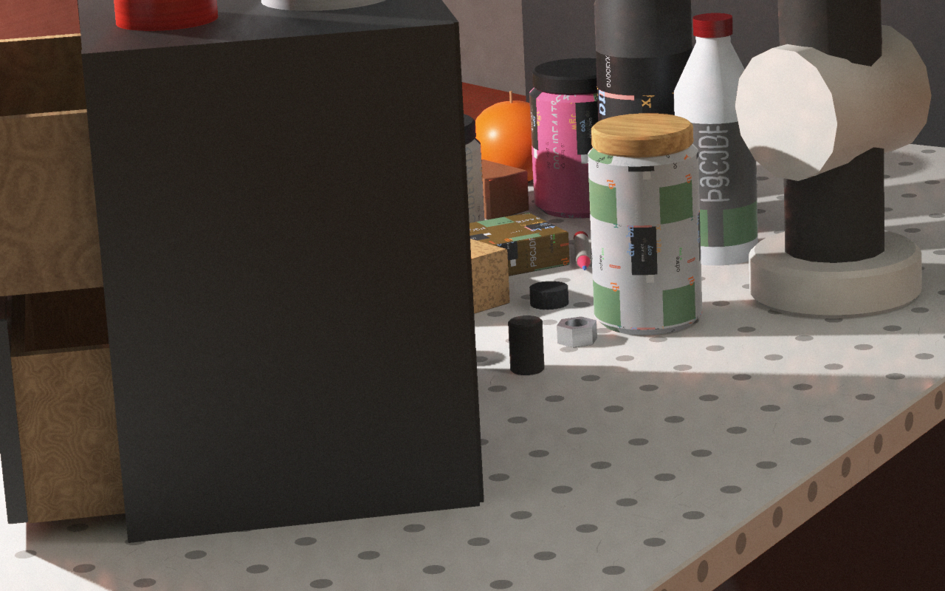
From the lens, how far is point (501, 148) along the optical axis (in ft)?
7.56

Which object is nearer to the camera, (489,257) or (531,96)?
(489,257)

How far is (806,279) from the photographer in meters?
1.94

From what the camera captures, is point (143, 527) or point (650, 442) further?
point (650, 442)

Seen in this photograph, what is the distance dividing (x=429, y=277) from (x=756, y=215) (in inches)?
22.11

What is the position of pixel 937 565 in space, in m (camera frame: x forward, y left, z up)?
(2.509, -0.430, -0.249)

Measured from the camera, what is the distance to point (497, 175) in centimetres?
223.7

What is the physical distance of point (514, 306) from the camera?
79.08 inches

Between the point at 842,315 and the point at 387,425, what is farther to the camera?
the point at 842,315

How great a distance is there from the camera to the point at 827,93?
6.197 ft

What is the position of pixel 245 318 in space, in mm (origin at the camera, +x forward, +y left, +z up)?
(1579, 132, -14)

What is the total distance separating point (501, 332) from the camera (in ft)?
6.40

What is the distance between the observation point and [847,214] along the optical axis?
194.4 cm

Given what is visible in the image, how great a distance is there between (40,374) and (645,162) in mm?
498

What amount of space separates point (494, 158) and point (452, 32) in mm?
764

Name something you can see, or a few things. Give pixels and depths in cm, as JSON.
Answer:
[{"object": "jar", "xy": [645, 224], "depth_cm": 189.9}, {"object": "cap", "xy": [548, 295], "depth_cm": 199.5}]

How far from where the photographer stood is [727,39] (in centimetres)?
205.3

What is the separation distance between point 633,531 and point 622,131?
405 mm
